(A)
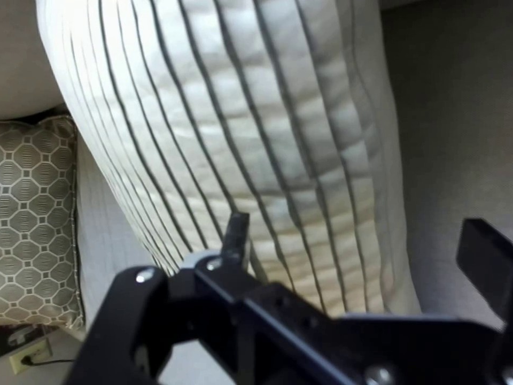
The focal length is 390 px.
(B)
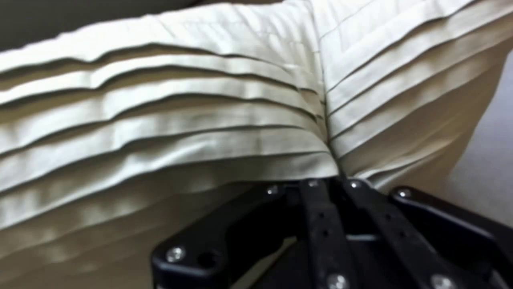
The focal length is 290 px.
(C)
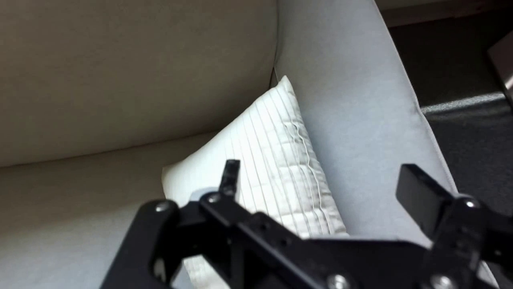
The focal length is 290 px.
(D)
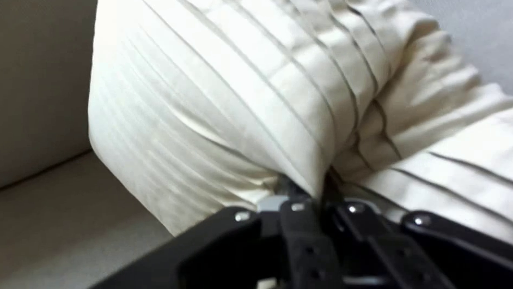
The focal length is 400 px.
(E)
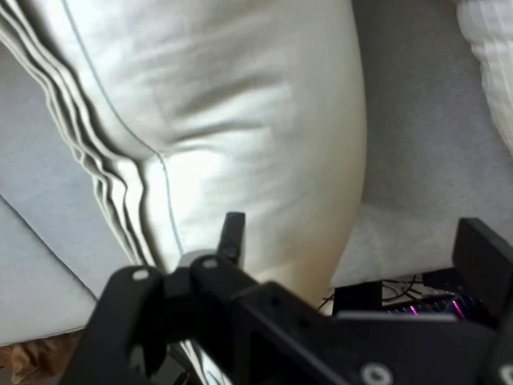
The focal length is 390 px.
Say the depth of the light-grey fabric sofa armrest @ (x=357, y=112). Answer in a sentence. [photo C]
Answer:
The distance from the camera to the light-grey fabric sofa armrest @ (x=357, y=112) comes out to 50 cm.
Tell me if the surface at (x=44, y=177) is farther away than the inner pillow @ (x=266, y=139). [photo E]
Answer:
yes
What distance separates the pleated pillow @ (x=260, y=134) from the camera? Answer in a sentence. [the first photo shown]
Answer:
The pleated pillow @ (x=260, y=134) lies at roughly 18 cm from the camera.
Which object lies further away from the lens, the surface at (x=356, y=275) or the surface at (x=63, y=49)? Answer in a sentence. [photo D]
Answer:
Of the surface at (x=356, y=275) and the surface at (x=63, y=49), the camera is farther from the surface at (x=63, y=49).
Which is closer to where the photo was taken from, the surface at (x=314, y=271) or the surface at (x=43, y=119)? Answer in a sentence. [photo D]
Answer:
Between the surface at (x=314, y=271) and the surface at (x=43, y=119), the lens is nearest to the surface at (x=314, y=271).
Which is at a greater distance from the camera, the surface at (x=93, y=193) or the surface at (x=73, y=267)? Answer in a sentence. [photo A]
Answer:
When the surface at (x=93, y=193) and the surface at (x=73, y=267) are compared by camera distance, the farther is the surface at (x=73, y=267).
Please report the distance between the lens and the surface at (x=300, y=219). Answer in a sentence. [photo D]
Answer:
In camera coordinates, the surface at (x=300, y=219) has a depth of 12 cm.
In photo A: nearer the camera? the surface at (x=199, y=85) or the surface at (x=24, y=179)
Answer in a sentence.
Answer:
Between the surface at (x=199, y=85) and the surface at (x=24, y=179), the one that comes first in depth is the surface at (x=199, y=85).
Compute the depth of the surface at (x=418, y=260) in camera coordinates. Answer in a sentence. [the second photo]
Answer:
The surface at (x=418, y=260) lies at roughly 8 cm from the camera.
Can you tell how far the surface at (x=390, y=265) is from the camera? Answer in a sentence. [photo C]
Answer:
The distance from the camera to the surface at (x=390, y=265) is 8 cm.
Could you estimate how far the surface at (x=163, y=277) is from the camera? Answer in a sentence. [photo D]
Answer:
The z-distance from the camera to the surface at (x=163, y=277) is 9 cm.
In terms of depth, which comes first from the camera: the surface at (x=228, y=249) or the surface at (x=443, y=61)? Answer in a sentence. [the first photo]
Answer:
In the depth comparison of the surface at (x=228, y=249) and the surface at (x=443, y=61), the closer one is the surface at (x=228, y=249).
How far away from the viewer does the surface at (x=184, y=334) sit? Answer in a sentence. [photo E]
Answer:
The distance between the lens and the surface at (x=184, y=334) is 12 cm.
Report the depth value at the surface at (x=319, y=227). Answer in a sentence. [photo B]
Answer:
The depth at the surface at (x=319, y=227) is 9 cm.
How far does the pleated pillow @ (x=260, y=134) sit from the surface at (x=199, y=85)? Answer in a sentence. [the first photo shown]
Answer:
The actual distance between the surface at (x=199, y=85) and the pleated pillow @ (x=260, y=134) is close to 3 cm.
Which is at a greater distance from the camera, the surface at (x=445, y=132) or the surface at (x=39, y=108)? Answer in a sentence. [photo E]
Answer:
Of the surface at (x=445, y=132) and the surface at (x=39, y=108), the one farther from the camera is the surface at (x=39, y=108).
